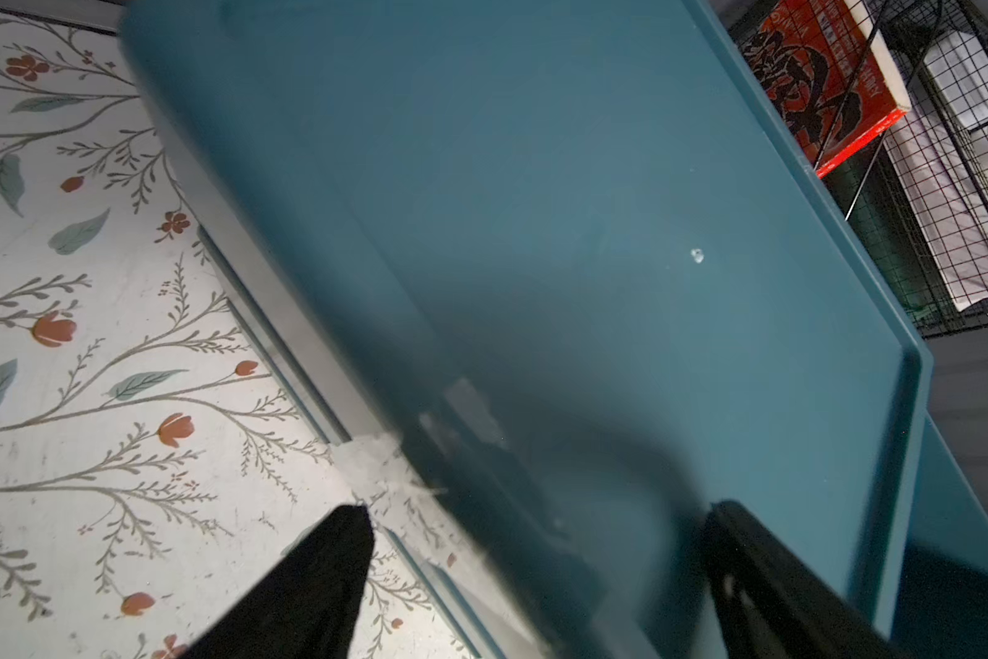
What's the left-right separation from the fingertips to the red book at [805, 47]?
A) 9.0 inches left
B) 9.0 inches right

B) 9.0 inches right

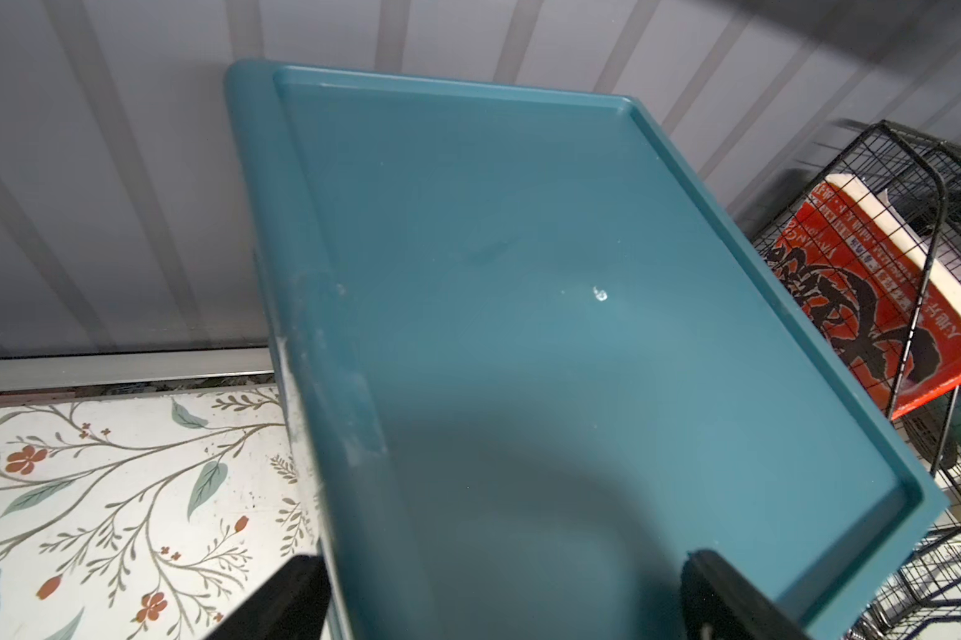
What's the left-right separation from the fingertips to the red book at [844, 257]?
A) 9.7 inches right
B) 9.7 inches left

A) 9.7 inches right

